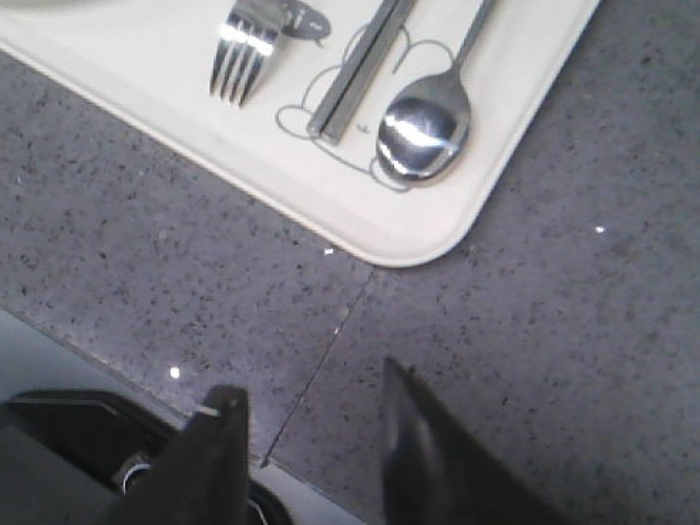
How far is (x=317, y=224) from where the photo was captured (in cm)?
28.9

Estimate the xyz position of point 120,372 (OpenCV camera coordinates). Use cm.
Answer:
(-9.2, 4.4, 27.6)

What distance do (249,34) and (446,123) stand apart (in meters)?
0.093

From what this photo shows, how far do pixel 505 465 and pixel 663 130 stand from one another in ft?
0.519

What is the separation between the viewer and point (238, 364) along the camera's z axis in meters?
0.279

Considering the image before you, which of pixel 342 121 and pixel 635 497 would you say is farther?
pixel 342 121

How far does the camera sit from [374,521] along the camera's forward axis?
0.267 metres

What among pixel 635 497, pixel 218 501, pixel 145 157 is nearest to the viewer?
pixel 218 501

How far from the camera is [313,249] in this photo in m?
0.292

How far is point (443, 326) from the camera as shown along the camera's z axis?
0.938 ft

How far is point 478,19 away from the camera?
12.50 inches

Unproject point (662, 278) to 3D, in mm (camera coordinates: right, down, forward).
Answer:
(126, 6, 294)

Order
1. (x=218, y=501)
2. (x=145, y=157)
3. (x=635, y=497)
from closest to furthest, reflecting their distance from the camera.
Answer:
(x=218, y=501), (x=635, y=497), (x=145, y=157)

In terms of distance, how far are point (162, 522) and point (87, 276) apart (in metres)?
0.229

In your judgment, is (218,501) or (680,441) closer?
(218,501)

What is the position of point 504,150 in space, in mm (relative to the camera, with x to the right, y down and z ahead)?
(64, -47, 295)

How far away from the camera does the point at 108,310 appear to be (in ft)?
0.924

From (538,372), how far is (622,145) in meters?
0.105

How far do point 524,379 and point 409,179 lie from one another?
0.304ft

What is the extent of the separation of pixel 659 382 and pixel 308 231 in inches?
5.90

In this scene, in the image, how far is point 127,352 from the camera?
278mm

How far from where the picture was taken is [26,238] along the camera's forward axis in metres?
0.288

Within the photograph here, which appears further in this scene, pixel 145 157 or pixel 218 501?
pixel 145 157
